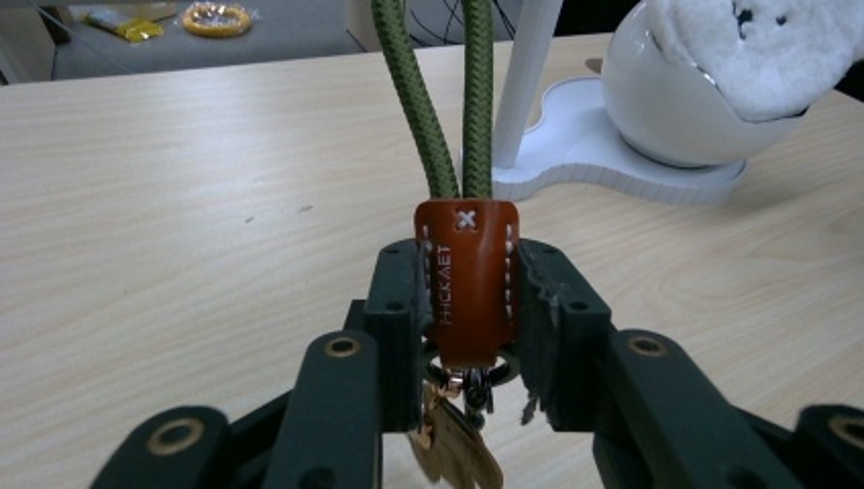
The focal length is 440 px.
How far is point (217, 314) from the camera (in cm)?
21.0
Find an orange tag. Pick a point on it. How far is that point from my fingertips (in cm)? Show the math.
Where the fingertips would meet: at (469, 274), depth ≈ 11.4 cm
Orange tag: at (465, 229), depth ≈ 9.5 cm
Ahead = object depth - fingertip depth = 9.5 - 11.4 = -1.9 cm
Right of the fingertips ≈ -0.2 cm
Down from the fingertips ≈ -1.1 cm
Total distance = √(ahead² + right² + down²) = √((-1.9)² + (-0.2)² + (-1.1)²) = 2.2 cm
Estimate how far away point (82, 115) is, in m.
0.31
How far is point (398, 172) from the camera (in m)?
0.30
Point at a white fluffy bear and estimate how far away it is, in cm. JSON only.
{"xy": [775, 47], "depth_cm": 27.0}
